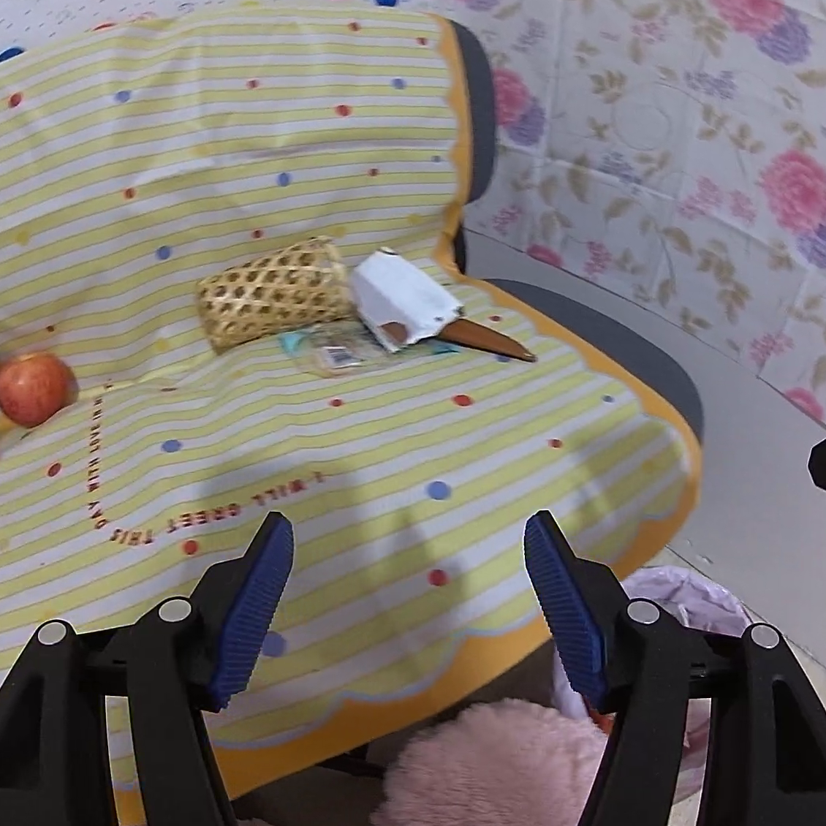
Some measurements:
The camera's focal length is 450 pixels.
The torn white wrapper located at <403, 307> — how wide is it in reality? approximately 0.076 m
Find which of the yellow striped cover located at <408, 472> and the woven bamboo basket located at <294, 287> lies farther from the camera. the woven bamboo basket
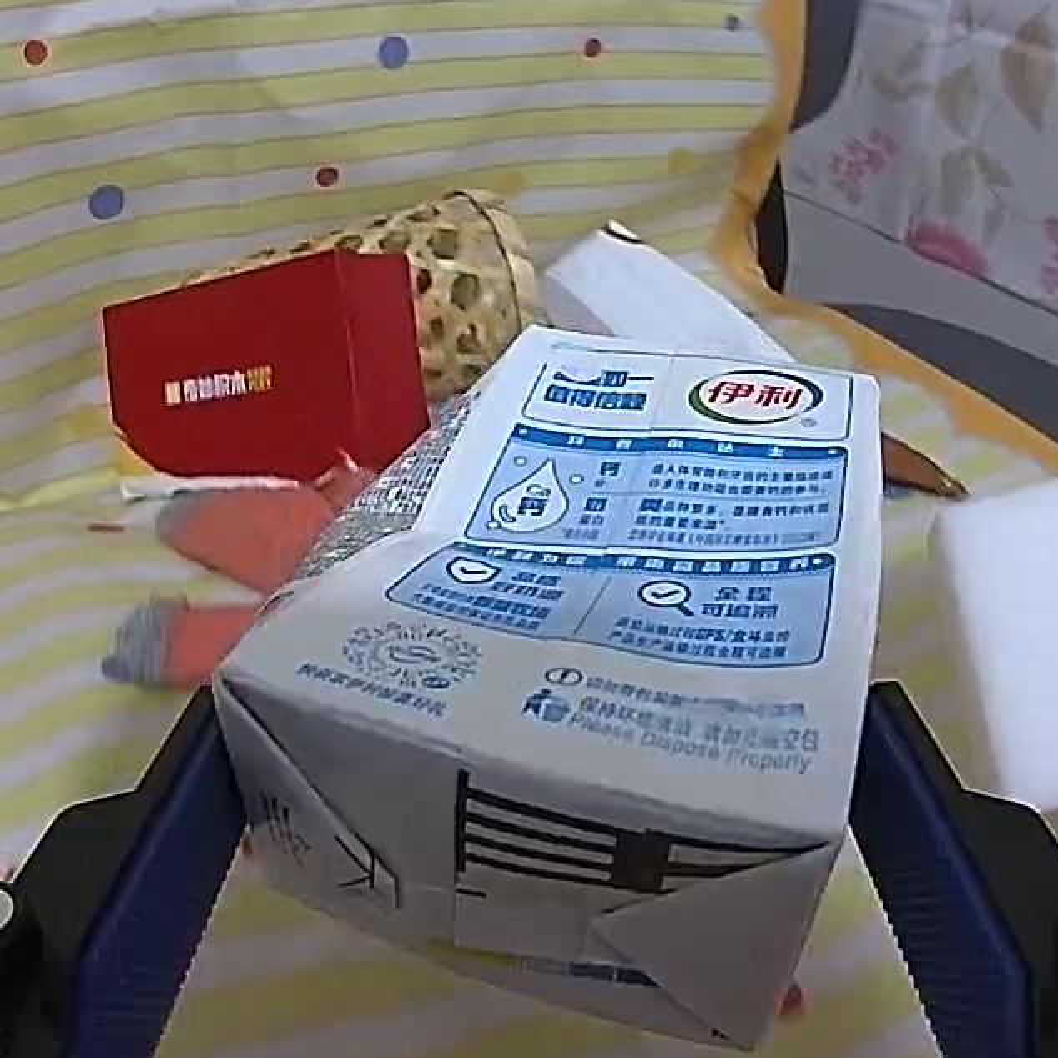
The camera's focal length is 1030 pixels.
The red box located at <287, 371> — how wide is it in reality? approximately 0.073 m
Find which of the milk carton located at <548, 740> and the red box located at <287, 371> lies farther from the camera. the red box
